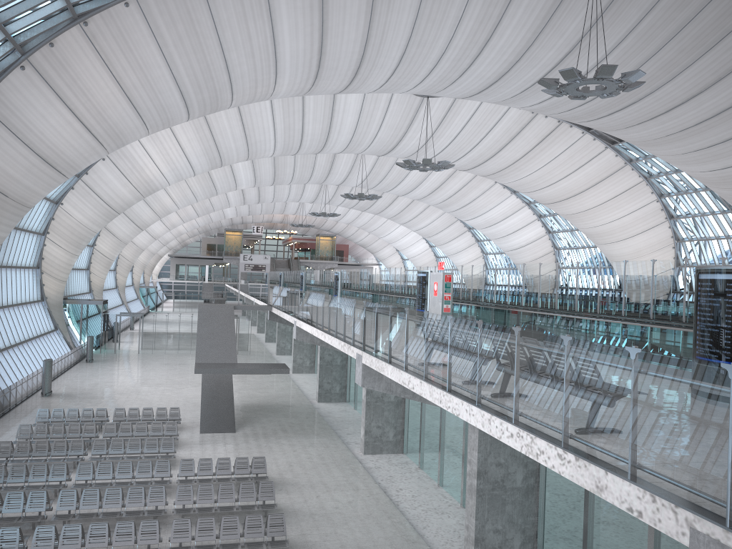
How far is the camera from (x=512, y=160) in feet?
166

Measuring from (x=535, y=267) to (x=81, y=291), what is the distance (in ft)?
161

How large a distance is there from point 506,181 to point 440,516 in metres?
41.3

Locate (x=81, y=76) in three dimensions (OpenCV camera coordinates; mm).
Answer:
(-10760, -7512, 24006)

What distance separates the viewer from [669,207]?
166ft

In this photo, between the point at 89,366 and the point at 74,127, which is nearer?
the point at 74,127

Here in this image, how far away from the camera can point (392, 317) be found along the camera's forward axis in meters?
11.5

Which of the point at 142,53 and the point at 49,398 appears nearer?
the point at 142,53

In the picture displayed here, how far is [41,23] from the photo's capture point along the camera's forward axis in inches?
844

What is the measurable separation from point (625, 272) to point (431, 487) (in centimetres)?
967

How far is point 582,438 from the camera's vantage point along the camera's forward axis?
18.5ft

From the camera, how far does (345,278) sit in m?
44.2

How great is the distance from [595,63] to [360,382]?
23928mm

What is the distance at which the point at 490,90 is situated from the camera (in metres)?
34.1

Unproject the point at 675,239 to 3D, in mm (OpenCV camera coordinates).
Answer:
(25673, -2931, 52519)

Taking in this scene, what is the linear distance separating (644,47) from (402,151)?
934 inches

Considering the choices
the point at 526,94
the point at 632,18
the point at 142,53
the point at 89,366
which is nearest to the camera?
the point at 142,53

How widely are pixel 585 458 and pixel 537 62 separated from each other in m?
28.4

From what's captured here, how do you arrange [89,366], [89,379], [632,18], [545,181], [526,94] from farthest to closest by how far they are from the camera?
[545,181], [89,366], [89,379], [526,94], [632,18]

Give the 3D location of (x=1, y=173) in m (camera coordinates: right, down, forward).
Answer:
(-14.50, -4.03, 25.23)

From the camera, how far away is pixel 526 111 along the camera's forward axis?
45363mm

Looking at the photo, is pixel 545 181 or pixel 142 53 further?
pixel 545 181

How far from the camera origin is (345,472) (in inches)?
839
